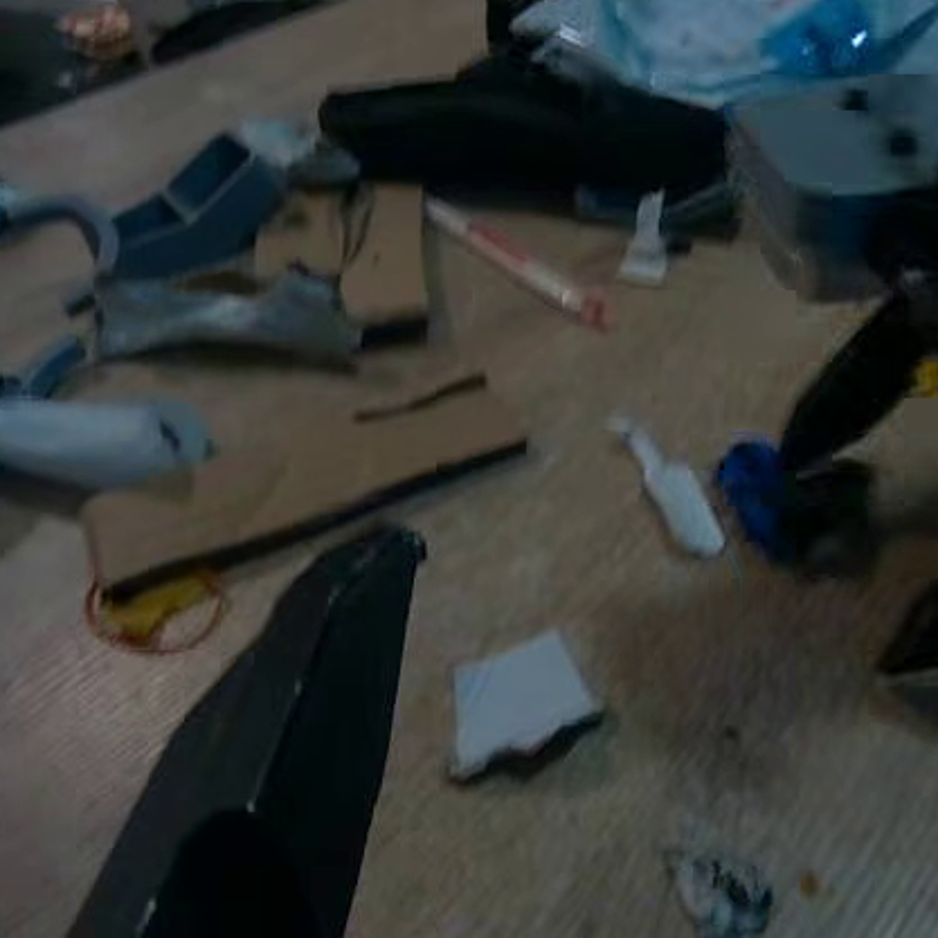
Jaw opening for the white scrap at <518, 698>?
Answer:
approximately 0.038 m
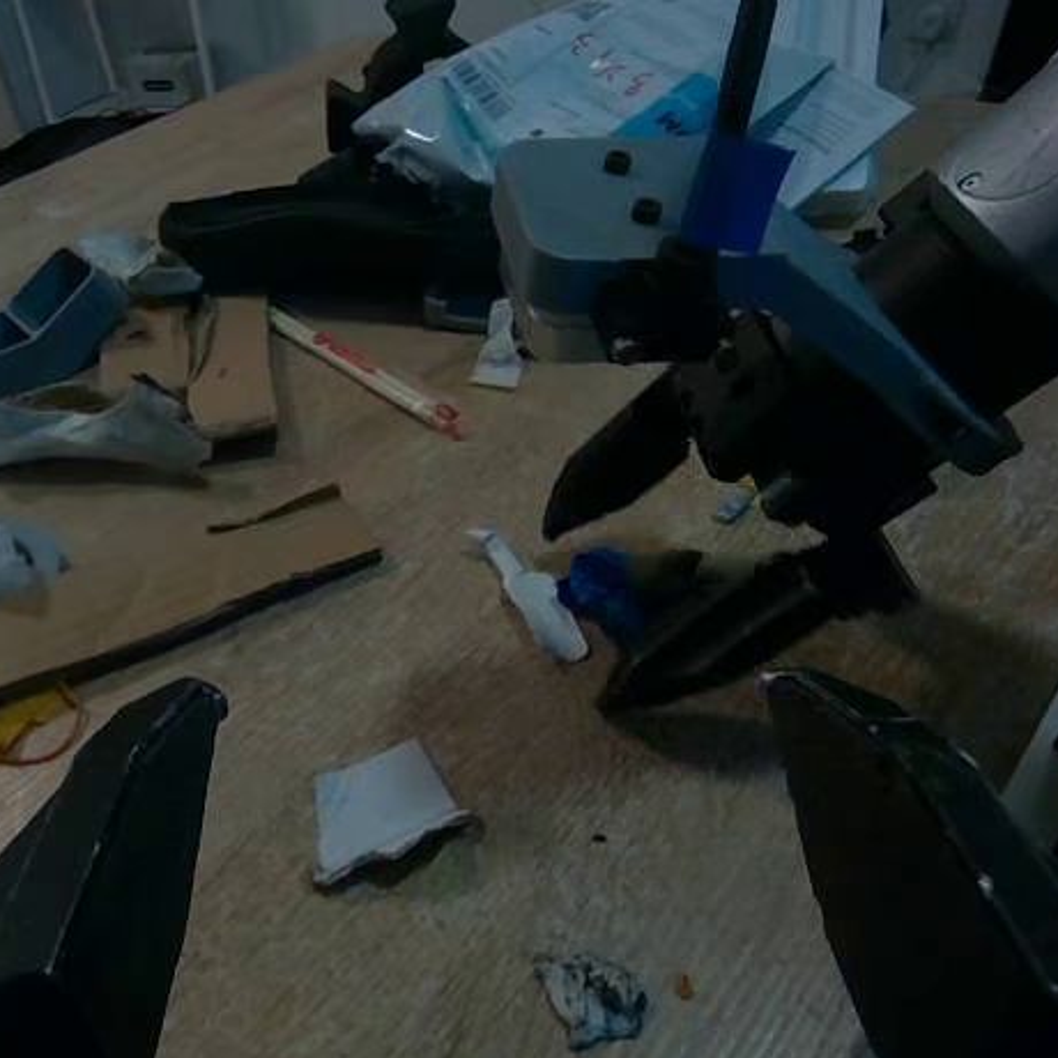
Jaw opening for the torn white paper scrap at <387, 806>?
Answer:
approximately 0.037 m
